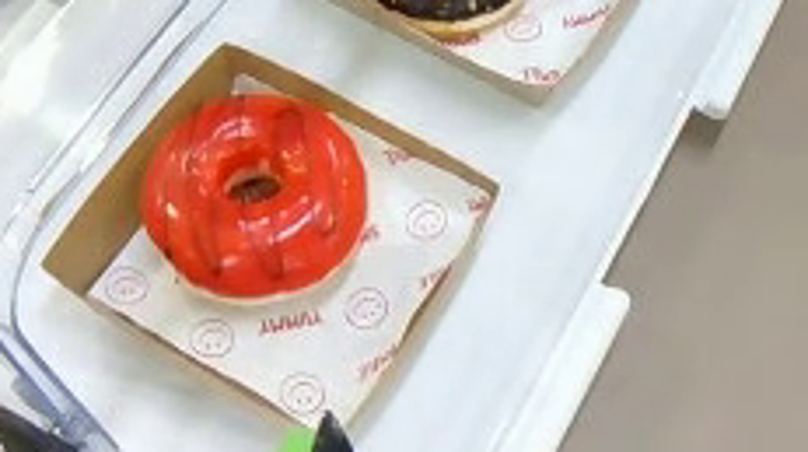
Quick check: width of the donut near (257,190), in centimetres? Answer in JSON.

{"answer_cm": 9.3}

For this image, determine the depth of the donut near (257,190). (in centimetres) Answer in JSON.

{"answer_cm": 50.4}

